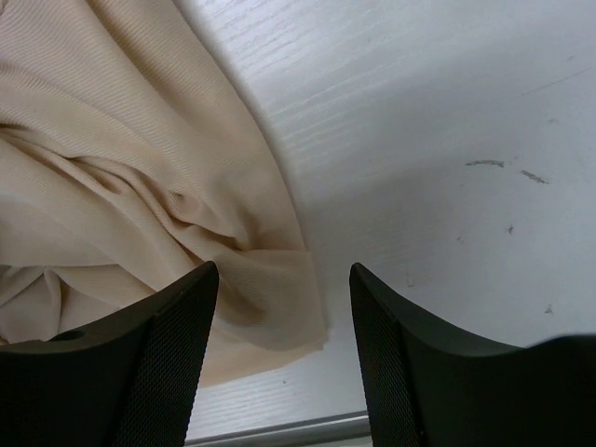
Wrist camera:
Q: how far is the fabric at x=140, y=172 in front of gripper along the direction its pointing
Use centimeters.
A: 3.8cm or so.
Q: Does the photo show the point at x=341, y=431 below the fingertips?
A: Yes.
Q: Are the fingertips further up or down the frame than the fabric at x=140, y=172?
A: In the frame, the fingertips appear further down.
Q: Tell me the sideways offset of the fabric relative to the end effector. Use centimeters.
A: It's 6.4cm left.
